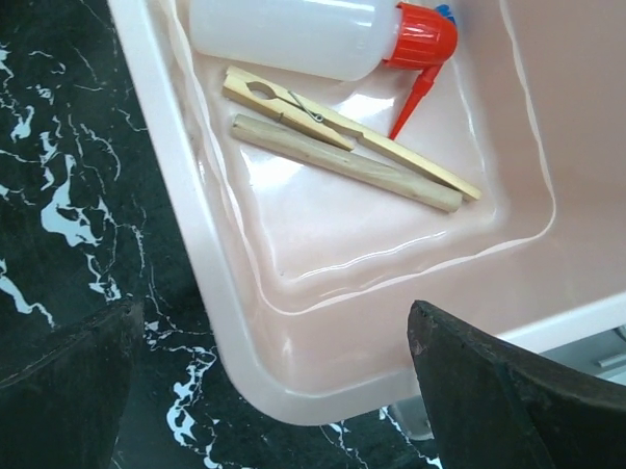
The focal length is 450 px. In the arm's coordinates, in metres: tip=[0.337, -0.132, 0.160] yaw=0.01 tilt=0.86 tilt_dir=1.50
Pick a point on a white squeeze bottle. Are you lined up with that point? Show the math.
White squeeze bottle: pixel (306, 31)
Where the gripper would land if it went straight down: (257, 278)
Offset right in the image ≈ 0.024 m
Offset up in the image ≈ 0.134 m
Image right, in the arm's axes = (cos(yaw), sin(yaw)) = (cos(0.01), sin(0.01)) = (1.000, 0.010)
Image up, in the arm's axes = (-sin(yaw), cos(yaw)) = (-0.010, 1.000)
Move = offset right × image right + offset up × image up = 0.024 × (1.000, 0.010) + 0.134 × (-0.010, 1.000) = (0.023, 0.134) m
Goal = tip + move = (0.337, -0.132) + (0.023, 0.134) = (0.360, 0.002) m
Length of the move = √(0.023² + 0.134²) = 0.136 m
Lined up (within 0.02 m)? 0.136 ≥ 0.02, so no
